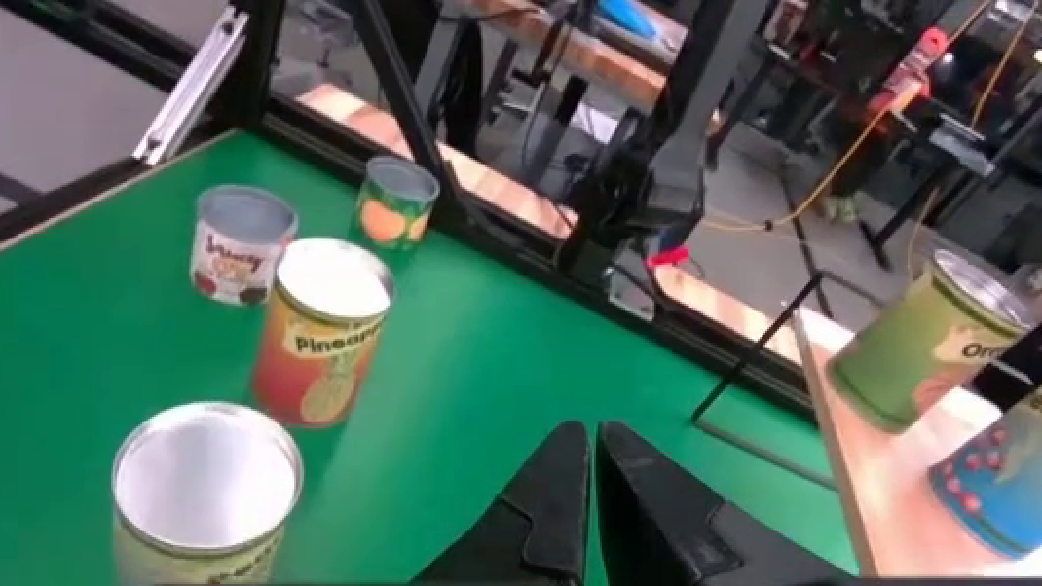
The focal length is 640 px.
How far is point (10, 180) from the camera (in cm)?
140.3
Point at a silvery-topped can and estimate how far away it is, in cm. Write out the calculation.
Position in the image: (961, 318)
Edge pixels: (859, 413), (992, 279)
Apparent size = sqrt((992 - 859)^2 + (413 - 279)^2) = 189 px
Physical size ≈ 11.3 cm
Distance from the camera = focal length * physical size / apparent size = 640 * 11.3 / 189 = 38.3 cm
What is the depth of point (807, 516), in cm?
55.1
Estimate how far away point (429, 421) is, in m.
0.445
